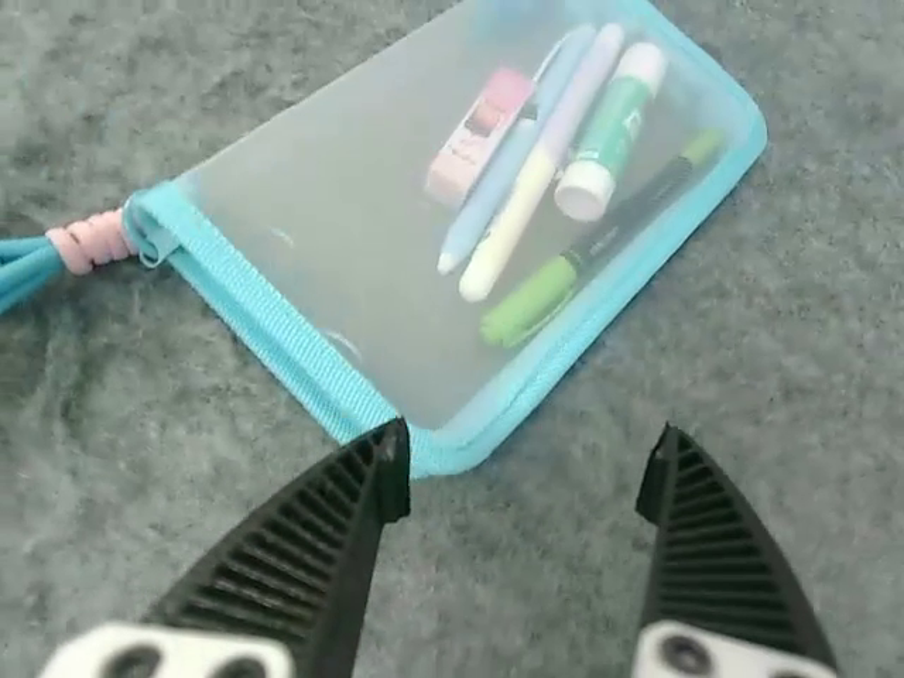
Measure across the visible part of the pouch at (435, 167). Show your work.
True span: about 14.1 cm
Endpoints: (338, 79), (608, 325)
Span in pixels = sqrt((608 - 338)^2 + (325 - 79)^2) = 365 px
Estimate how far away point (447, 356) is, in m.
0.216
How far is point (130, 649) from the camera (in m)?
0.071
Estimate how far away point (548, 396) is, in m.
0.218
